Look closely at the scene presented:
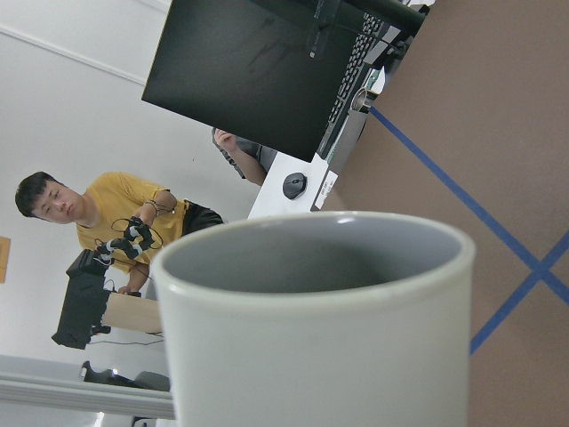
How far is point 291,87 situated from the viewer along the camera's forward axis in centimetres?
72.1

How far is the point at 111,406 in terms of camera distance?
907 millimetres

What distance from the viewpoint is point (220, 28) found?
65.9 centimetres

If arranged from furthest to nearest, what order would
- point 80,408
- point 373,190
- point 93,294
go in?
1. point 93,294
2. point 80,408
3. point 373,190

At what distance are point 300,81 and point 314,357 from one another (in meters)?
0.695

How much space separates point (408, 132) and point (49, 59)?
235.2 centimetres

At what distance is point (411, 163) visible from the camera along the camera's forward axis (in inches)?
21.40

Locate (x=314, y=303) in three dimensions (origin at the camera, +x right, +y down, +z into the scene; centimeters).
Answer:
(0.6, 1.8, 7.9)

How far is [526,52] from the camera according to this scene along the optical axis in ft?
1.368

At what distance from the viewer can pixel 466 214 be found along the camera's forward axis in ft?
1.418

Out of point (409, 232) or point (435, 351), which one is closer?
point (435, 351)

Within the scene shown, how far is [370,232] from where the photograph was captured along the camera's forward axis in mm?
140

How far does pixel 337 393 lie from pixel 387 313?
0.063 ft

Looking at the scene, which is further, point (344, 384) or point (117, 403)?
point (117, 403)

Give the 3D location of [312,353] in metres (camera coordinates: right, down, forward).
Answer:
(0.005, 0.028, 0.081)

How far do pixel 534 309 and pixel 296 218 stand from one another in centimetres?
28.6

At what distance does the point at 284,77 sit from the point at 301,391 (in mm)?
685

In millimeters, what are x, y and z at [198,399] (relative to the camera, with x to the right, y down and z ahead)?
(-20, 42, 93)

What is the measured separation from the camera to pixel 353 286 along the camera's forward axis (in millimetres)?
148

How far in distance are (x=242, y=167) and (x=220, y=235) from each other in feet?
5.497

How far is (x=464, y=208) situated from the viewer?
43.6 cm

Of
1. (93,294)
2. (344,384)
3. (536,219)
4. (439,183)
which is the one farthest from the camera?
(93,294)

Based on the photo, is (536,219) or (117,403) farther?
(117,403)
